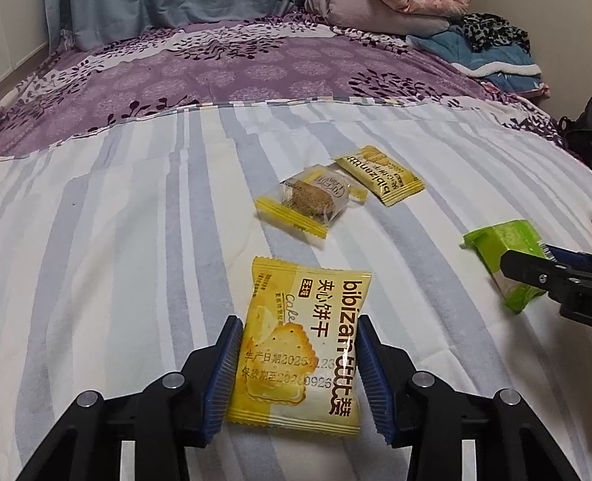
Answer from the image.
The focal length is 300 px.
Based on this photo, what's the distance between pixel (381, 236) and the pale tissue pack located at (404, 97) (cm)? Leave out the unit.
pale tissue pack not found
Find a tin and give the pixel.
not in frame
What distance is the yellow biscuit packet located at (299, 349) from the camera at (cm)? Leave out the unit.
10.7
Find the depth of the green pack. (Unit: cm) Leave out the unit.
17.5
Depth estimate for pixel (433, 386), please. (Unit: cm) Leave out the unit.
6.8
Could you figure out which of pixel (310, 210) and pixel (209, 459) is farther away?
pixel (310, 210)
